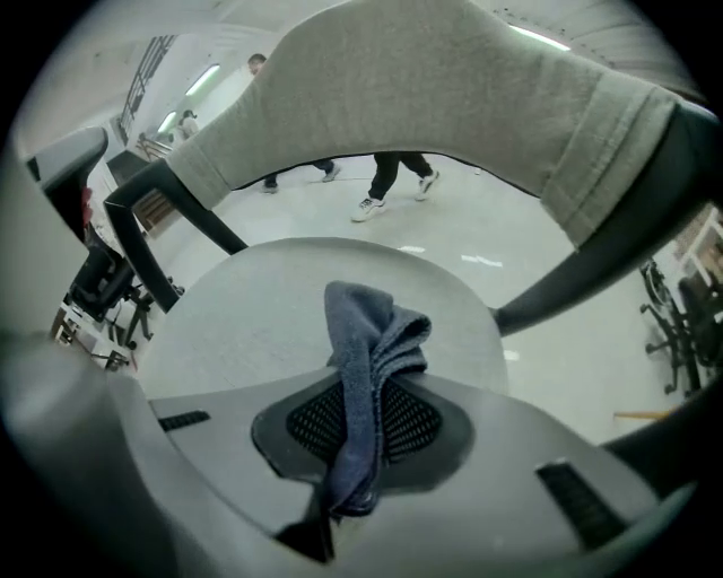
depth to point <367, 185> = 169 centimetres.
